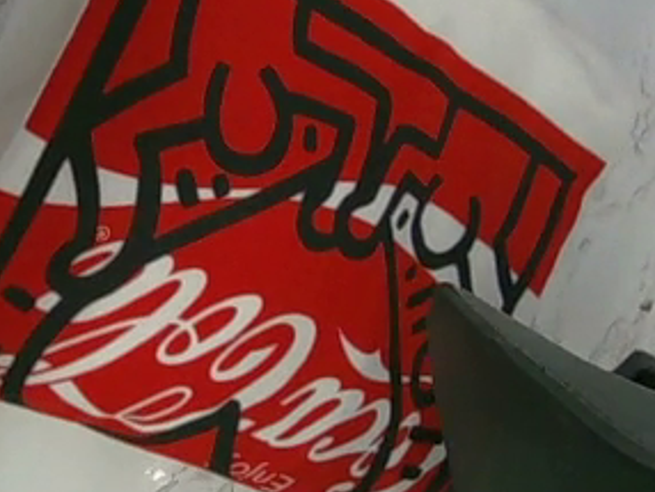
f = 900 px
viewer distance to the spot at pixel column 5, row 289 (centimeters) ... 27
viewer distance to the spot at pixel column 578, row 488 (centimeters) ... 10
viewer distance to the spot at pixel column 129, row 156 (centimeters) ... 27
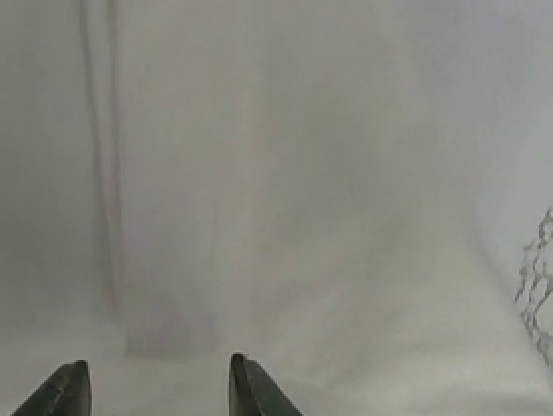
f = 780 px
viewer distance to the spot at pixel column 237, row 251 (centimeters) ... 17
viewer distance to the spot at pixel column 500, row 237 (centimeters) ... 19
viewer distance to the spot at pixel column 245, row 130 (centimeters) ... 16
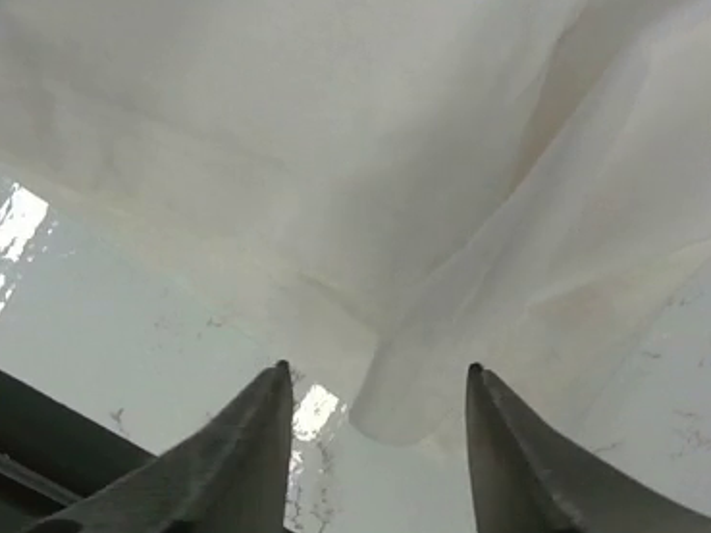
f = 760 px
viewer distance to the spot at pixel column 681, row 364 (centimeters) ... 24
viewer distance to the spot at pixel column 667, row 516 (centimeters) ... 8
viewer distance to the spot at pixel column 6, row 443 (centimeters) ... 23
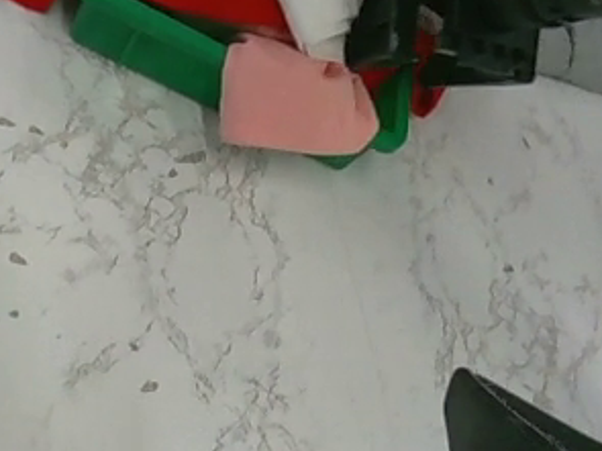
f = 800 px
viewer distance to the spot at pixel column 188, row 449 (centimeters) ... 44
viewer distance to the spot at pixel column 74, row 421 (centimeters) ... 41
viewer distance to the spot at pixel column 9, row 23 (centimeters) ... 51
